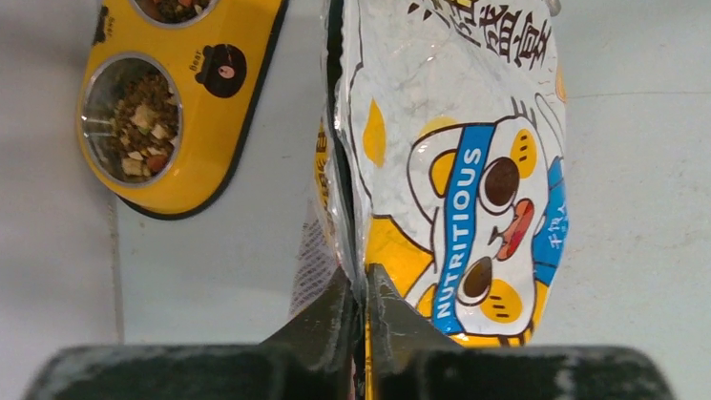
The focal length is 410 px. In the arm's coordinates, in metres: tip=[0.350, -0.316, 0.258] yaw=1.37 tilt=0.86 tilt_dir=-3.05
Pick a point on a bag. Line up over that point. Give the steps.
Bag: pixel (457, 182)
Spot straight below the gripper: (450, 223)
Offset right in the image ≈ 0.029 m
Offset up in the image ≈ 0.032 m
Image right, in the arm's axes = (cos(yaw), sin(yaw)) = (cos(1.37), sin(1.37)) = (0.199, 0.980)
Image up, in the arm's axes = (-sin(yaw), cos(yaw)) = (-0.980, 0.199)
Move = offset right × image right + offset up × image up = 0.029 × (0.199, 0.980) + 0.032 × (-0.980, 0.199) = (-0.026, 0.035) m
New position = tip + move = (0.350, -0.316) + (-0.026, 0.035) = (0.324, -0.281) m
Distance to move = √((-0.026)² + 0.035²) = 0.044 m
Lined up to begin with (within 0.02 m)? 0.044 ≥ 0.02, so no
